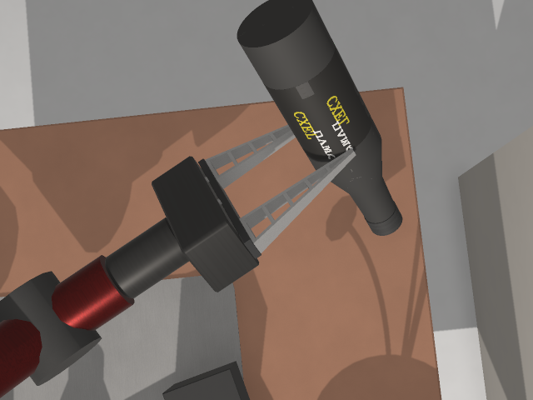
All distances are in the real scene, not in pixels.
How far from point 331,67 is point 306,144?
71mm

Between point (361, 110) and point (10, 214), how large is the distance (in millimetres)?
356

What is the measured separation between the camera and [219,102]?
1631 mm

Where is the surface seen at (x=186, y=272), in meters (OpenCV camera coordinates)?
(-0.074, 0.068, 0.747)

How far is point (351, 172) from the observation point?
2.079 ft

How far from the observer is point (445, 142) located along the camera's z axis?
5.268 ft

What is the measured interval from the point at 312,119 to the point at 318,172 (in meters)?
0.044

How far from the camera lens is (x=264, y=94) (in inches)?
64.14

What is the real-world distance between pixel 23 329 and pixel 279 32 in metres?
0.294

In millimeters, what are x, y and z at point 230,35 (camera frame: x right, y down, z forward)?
(-74, -338, 1646)

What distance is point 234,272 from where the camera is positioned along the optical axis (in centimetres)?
61.5

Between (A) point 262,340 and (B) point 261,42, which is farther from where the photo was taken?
(A) point 262,340

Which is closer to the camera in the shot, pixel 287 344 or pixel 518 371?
pixel 287 344

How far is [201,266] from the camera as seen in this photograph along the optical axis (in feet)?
1.971

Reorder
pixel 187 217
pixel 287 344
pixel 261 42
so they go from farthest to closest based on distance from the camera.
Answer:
pixel 287 344, pixel 187 217, pixel 261 42

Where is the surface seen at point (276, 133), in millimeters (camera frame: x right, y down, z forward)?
(8, -56, 676)

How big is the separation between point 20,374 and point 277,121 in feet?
1.066

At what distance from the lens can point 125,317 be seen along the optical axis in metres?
0.741

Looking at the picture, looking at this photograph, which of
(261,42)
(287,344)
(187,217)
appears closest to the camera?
(261,42)

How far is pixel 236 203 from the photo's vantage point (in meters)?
0.753

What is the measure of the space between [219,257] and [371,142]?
0.150 metres

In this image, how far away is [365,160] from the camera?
0.630 m

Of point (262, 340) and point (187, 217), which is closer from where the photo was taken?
point (187, 217)
